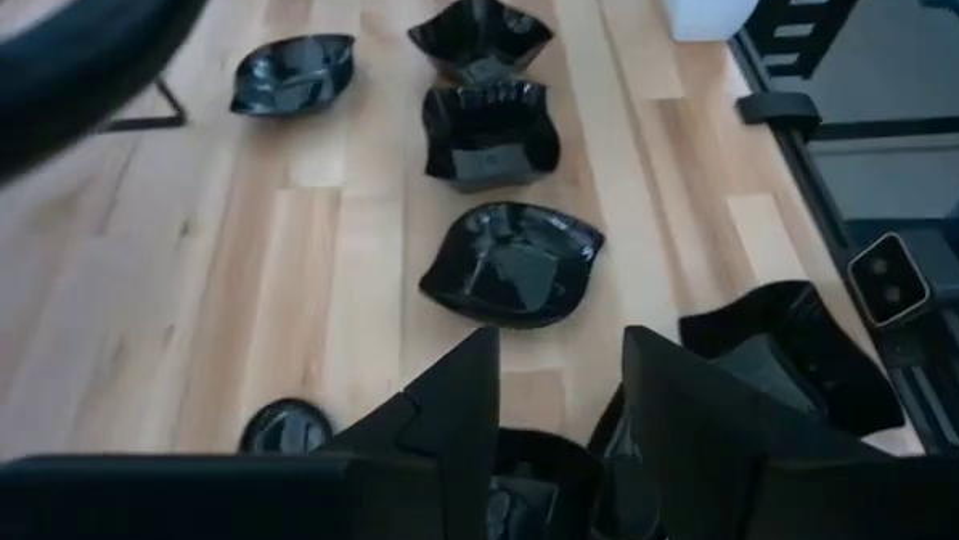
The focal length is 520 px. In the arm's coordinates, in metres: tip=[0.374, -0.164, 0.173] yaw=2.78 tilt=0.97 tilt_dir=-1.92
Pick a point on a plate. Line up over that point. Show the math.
Plate: pixel (530, 507)
Spot straight below the gripper: (551, 510)
Offset right in the image ≈ -0.009 m
Offset up in the image ≈ 0.002 m
Image right, in the arm's axes = (cos(yaw), sin(yaw)) = (cos(2.78), sin(2.78)) = (-0.935, 0.354)
Image up, in the arm's axes = (-sin(yaw), cos(yaw)) = (-0.354, -0.935)
Move = offset right × image right + offset up × image up = -0.009 × (-0.935, 0.354) + 0.002 × (-0.354, -0.935) = (0.008, -0.005) m
Goal = tip + move = (0.374, -0.164) + (0.008, -0.005) = (0.382, -0.169) m
Length of the move = √(0.008² + (-0.005)²) = 0.009 m
Lined up before the move (within 0.02 m)? 0.009 < 0.02, so yes
